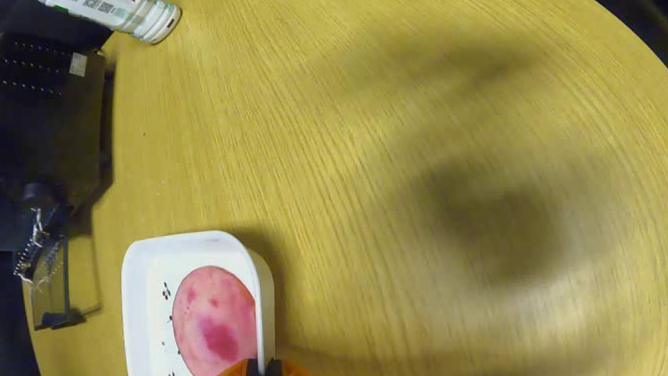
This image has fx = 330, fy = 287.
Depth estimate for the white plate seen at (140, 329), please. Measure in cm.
The white plate seen at (140, 329) sits 19.0 cm from the camera.
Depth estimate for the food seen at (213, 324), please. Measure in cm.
The food seen at (213, 324) sits 15.8 cm from the camera.
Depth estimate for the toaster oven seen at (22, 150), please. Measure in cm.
The toaster oven seen at (22, 150) sits 20.1 cm from the camera.
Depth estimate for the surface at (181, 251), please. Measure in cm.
The surface at (181, 251) sits 19.0 cm from the camera.
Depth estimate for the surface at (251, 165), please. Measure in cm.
The surface at (251, 165) sits 20.3 cm from the camera.
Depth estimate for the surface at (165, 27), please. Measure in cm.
The surface at (165, 27) sits 28.9 cm from the camera.
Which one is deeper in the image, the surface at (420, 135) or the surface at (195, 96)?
Of the surface at (195, 96) and the surface at (420, 135), the more remote from the camera is the surface at (195, 96).
